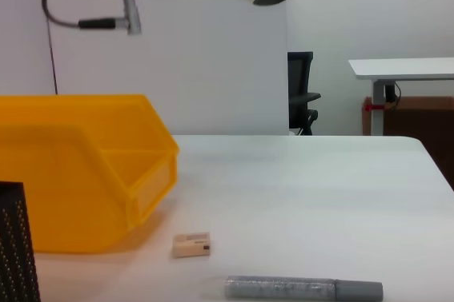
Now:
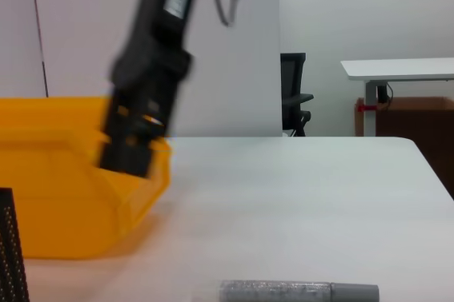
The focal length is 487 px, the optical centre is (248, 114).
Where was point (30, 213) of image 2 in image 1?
[40, 208]
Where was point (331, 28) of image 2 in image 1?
[338, 27]
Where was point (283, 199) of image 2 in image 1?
[289, 197]
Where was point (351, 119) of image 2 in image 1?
[358, 118]
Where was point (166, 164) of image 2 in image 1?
[173, 161]
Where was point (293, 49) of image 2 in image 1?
[300, 48]
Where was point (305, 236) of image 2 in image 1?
[310, 234]
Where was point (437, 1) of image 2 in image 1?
[446, 1]
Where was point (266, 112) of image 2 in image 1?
[272, 110]
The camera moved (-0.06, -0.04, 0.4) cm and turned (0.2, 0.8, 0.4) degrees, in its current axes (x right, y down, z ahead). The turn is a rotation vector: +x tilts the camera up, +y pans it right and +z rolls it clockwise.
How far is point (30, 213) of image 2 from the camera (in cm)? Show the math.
Same point in image 1: (40, 208)
Lens distortion: small
With the camera's turn undone = (40, 208) rotated by (-0.2, -0.8, -0.4) degrees = (32, 212)
Disparity in x = 32 - 30 = 2 px, too small to triangulate
Estimated depth ≈ 41.0 cm
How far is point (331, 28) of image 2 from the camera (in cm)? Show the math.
Same point in image 1: (338, 27)
Lens distortion: small
With the camera's turn undone = (338, 27) rotated by (-0.2, -0.8, -0.4) degrees = (330, 28)
Disparity in x = 330 - 331 = -1 px, too small to triangulate
Estimated depth ≈ 269.5 cm
